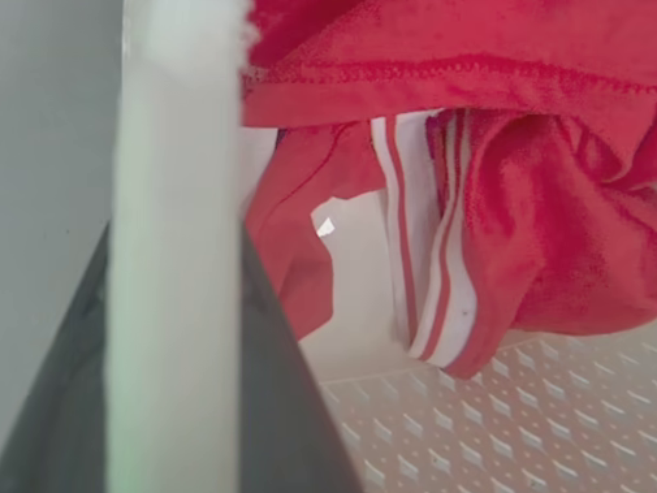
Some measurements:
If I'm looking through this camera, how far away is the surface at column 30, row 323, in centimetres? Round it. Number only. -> 23
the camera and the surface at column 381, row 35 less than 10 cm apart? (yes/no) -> No
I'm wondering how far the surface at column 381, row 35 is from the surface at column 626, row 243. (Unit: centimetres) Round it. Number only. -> 11
